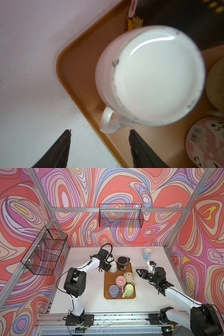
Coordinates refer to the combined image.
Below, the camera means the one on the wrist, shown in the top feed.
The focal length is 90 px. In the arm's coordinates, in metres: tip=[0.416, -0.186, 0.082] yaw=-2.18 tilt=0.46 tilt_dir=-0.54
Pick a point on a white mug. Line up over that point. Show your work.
White mug: at (153, 75)
Going straight down, the gripper lands at: (100, 114)
Gap right in the picture ≈ 0.032 m
Gap up in the picture ≈ 0.055 m
Picture right, in the arm's axes = (cos(yaw), sin(yaw)) = (cos(-2.18), sin(-2.18)) = (-0.572, -0.820)
Picture up, in the arm's axes = (-sin(yaw), cos(yaw)) = (0.820, -0.572)
Move = gap right × picture right + gap up × picture up = 0.032 × (-0.572, -0.820) + 0.055 × (0.820, -0.572) = (0.027, -0.058) m
Goal = tip + move = (0.416, -0.186) + (0.027, -0.058) = (0.443, -0.244) m
Distance to move = √(0.027² + (-0.058)²) = 0.064 m
Lined up before the move (within 0.02 m)? 0.064 ≥ 0.02, so no
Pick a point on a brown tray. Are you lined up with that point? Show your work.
Brown tray: at (77, 65)
Going straight down, the gripper lands at: (100, 114)
Gap right in the picture ≈ -0.037 m
Gap up in the picture ≈ 0.077 m
Picture right, in the arm's axes = (cos(yaw), sin(yaw)) = (cos(-2.18), sin(-2.18)) = (-0.572, -0.820)
Picture up, in the arm's axes = (-sin(yaw), cos(yaw)) = (0.820, -0.572)
Move = gap right × picture right + gap up × picture up = -0.037 × (-0.572, -0.820) + 0.077 × (0.820, -0.572) = (0.084, -0.014) m
Goal = tip + move = (0.416, -0.186) + (0.084, -0.014) = (0.500, -0.200) m
Distance to move = √(0.084² + (-0.014)²) = 0.085 m
Lined up (within 0.02 m)? 0.085 ≥ 0.02, so no
